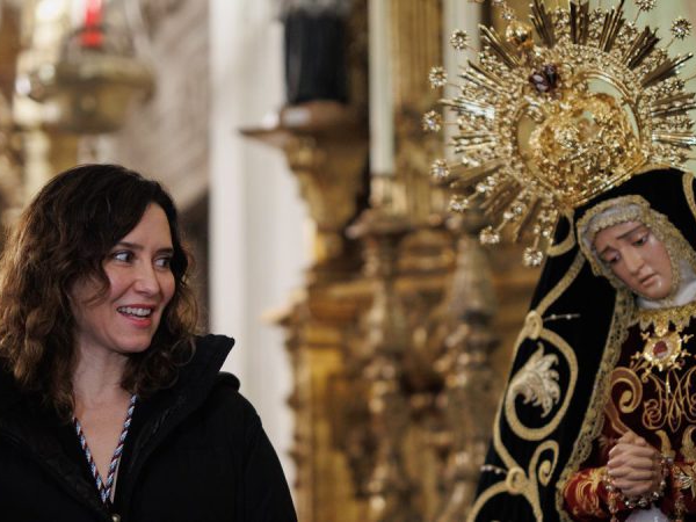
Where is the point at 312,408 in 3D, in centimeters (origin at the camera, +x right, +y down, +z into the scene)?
(-17, 69, 880)

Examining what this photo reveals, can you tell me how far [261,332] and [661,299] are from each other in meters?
5.44

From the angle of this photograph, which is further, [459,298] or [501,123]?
[459,298]

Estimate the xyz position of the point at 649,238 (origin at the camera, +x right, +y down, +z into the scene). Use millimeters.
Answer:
(745, -56, 4640)

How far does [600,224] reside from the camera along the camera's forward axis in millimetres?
4666

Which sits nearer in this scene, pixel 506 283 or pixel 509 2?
pixel 509 2

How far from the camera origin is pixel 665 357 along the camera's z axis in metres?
4.66

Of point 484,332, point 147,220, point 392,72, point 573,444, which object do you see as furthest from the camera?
point 392,72

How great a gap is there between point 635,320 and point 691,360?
0.69 feet

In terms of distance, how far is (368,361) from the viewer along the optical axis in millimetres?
7871

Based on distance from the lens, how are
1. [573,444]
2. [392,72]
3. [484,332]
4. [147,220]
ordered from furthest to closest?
[392,72] > [484,332] > [573,444] > [147,220]

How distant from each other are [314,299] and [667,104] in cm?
419

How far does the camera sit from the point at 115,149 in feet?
47.0

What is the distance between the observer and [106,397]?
392 centimetres

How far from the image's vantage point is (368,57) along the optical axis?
9274 mm

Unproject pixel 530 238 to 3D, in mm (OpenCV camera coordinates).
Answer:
(657, -81, 6760)

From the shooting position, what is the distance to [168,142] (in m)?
13.6

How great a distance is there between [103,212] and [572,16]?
59.7 inches

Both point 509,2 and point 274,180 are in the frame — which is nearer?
point 509,2

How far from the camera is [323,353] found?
351 inches

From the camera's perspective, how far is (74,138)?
45.3 feet

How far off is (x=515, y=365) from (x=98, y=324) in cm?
152

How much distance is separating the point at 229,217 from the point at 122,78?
135cm
